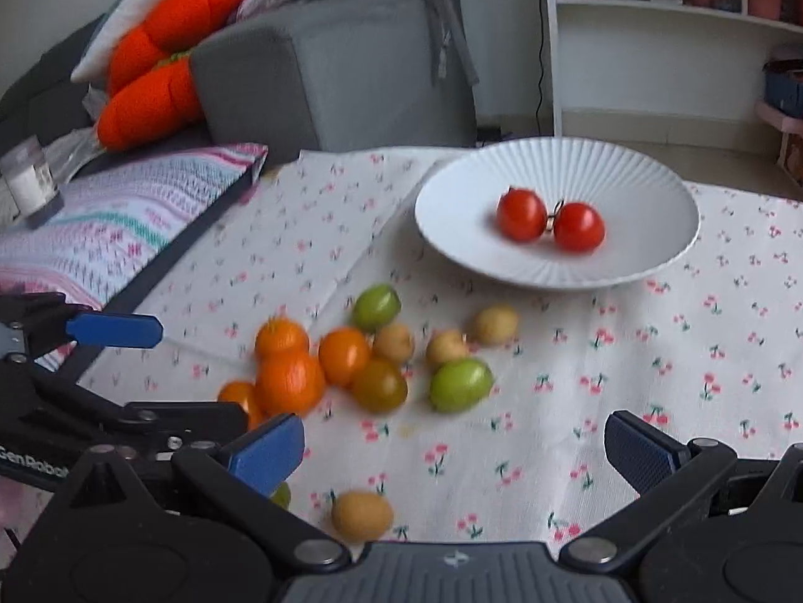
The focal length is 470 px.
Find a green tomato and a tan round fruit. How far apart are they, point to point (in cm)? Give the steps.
Green tomato: pixel (463, 383), depth ≈ 24.4 cm
Tan round fruit: pixel (362, 516), depth ≈ 19.3 cm
Offset in the image plane ≈ 7.1 cm
Depth offset = 24.4 − 19.3 = 5.1 cm
Total distance = √(offset in the image plane² + depth offset²) = √(7.1² + 5.1²) = 8.7 cm
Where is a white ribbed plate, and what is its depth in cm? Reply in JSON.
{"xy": [647, 208], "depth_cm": 33.5}
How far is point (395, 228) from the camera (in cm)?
40.2
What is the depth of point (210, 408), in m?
0.16
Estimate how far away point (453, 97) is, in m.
1.01
